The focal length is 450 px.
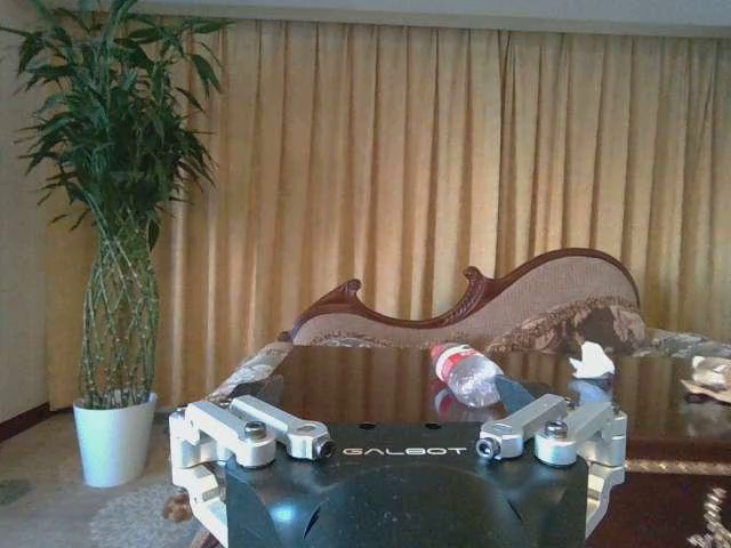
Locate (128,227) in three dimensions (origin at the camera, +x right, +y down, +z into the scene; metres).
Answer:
(-1.040, -0.224, 1.945)

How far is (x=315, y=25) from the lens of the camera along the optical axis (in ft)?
8.49

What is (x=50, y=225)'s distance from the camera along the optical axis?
248.1 cm

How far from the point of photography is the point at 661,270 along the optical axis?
106.07 inches

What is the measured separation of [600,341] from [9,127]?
9.911 feet

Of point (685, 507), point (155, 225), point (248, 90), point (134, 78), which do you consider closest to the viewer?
point (685, 507)

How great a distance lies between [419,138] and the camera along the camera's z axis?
2.62 meters

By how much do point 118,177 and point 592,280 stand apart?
211.4cm

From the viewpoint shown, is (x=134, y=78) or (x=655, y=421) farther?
(x=134, y=78)

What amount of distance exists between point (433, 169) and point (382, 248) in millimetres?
553

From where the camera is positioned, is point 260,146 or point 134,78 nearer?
point 134,78

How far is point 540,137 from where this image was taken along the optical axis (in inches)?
104.87

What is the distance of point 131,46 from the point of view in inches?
77.91

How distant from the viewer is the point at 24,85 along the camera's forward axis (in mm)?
2356

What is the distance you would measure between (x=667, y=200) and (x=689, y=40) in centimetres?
95.0

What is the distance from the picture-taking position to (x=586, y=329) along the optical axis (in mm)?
1850

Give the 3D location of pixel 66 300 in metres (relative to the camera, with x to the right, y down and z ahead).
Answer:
(-1.740, 0.125, 2.580)

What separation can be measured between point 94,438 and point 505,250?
2.29 metres

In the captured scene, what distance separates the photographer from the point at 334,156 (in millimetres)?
2620

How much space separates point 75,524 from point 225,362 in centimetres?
112.0

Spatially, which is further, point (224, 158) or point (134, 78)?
point (224, 158)

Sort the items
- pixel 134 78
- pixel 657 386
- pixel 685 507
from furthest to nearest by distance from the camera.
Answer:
pixel 134 78, pixel 657 386, pixel 685 507

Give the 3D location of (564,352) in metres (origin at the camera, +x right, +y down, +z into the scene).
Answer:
(0.807, 0.299, 1.837)
